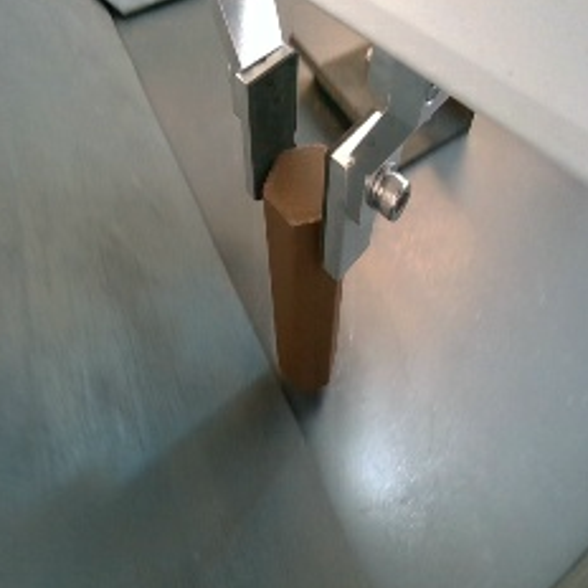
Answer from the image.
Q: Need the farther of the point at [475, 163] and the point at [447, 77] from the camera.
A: The point at [475, 163] is more distant.
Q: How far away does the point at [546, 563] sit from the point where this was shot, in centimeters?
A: It's roughly 19.0 centimeters from the lens.
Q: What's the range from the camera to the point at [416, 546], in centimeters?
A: It's 19.4 centimeters away.
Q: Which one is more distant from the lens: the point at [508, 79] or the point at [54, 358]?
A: The point at [54, 358] is further.
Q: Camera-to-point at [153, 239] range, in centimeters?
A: Approximately 22.2 centimeters.
